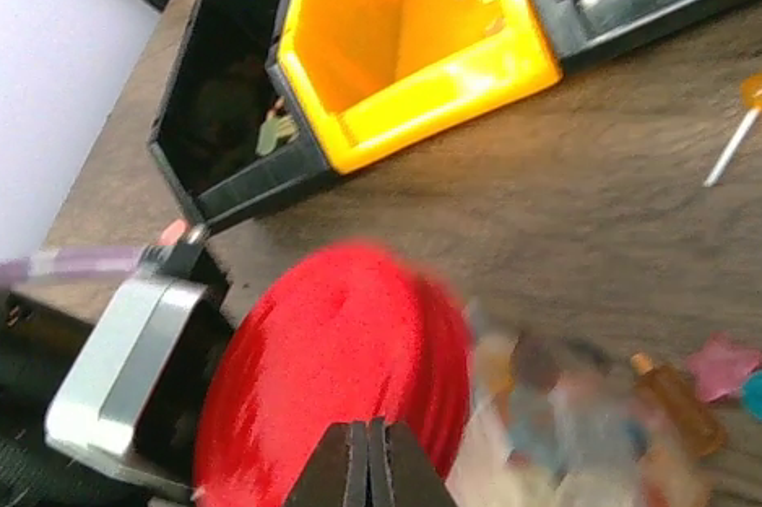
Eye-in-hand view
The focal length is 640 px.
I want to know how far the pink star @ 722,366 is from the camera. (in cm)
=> 19.3 centimeters
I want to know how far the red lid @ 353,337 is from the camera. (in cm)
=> 12.1 centimeters
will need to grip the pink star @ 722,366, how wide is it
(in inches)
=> 0.8 inches
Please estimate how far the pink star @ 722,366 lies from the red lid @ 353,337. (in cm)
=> 13.5 centimeters
